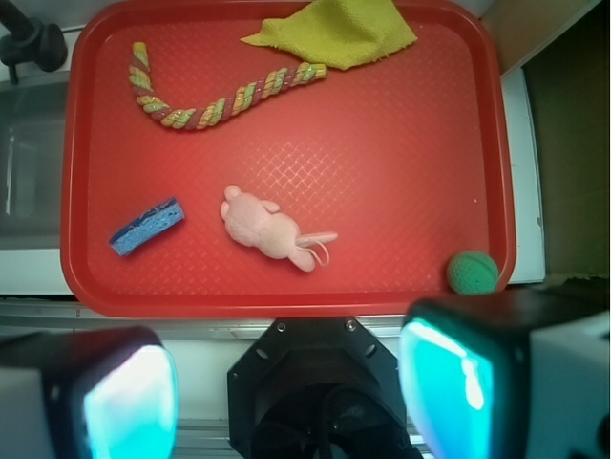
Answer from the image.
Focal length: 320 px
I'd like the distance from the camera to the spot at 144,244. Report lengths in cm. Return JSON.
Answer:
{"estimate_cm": 27.8}
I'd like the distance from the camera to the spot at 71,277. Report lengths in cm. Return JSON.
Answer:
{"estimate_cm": 26.4}
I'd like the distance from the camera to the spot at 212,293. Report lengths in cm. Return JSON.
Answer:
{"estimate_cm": 27.9}
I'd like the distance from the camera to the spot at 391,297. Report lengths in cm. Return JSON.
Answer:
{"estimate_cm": 27.5}
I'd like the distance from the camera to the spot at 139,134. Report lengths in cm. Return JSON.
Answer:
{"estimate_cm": 28.2}
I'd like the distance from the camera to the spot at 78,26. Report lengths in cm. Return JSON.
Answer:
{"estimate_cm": 28.7}
